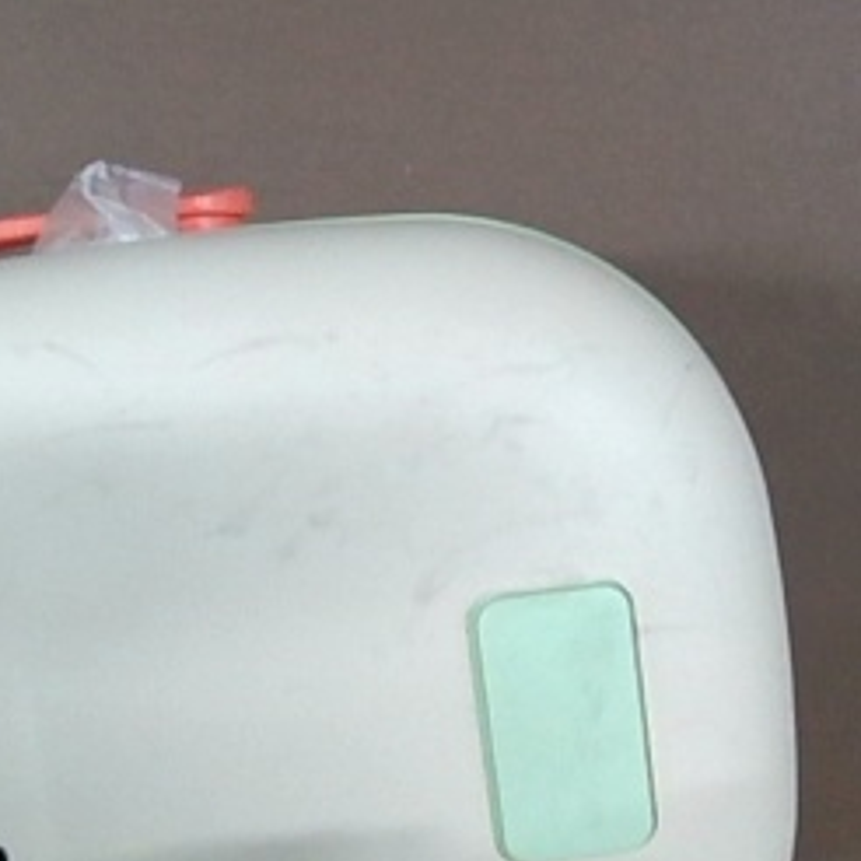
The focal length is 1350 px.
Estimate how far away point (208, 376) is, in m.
0.20
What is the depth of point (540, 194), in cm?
37.9
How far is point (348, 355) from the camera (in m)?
0.20
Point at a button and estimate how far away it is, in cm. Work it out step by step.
Pixel: (561, 722)
Opposite edges: (546, 588), (580, 858)
Apparent size = √((580 - 546)² + (858 - 588)²) = 272 px
Physical size ≈ 4.5 cm
Depth = focal length × physical size / apparent size = 1350 × 4.5 / 272 = 22.3 cm
